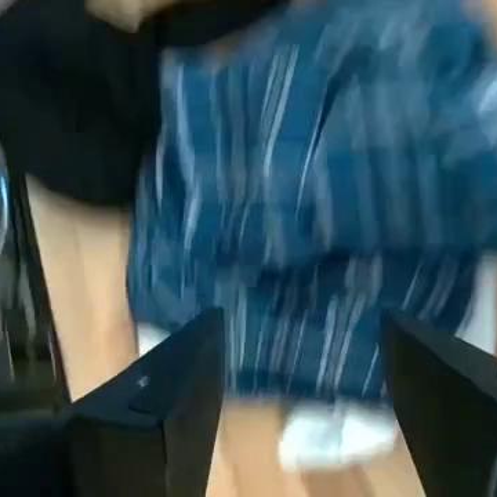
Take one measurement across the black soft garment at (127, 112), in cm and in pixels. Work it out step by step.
Physical span ≈ 17.6 cm
Endpoints: (127, 32), (127, 206)
Span in the image = 206 - 32 = 174 px
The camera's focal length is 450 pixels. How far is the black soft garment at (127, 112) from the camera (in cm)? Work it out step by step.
Depth = focal length · physical span / span in the image = 450 · 17.6 / 174 = 45.5 cm
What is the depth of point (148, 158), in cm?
41.6
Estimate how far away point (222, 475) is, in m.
0.342
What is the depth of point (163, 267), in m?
0.369
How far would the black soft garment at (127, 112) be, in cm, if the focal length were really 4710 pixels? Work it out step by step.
Depth = focal length · physical span / span in the image = 4710 · 17.6 / 174 = 476.4 cm
